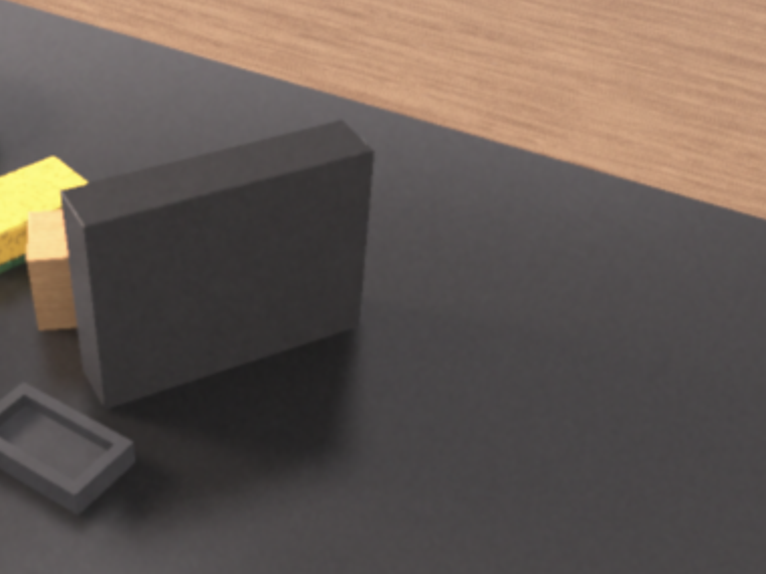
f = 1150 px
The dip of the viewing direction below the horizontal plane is 38°.
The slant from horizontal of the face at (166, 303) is 90°.
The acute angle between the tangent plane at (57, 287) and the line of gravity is 0°.
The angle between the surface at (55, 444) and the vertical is 90°.
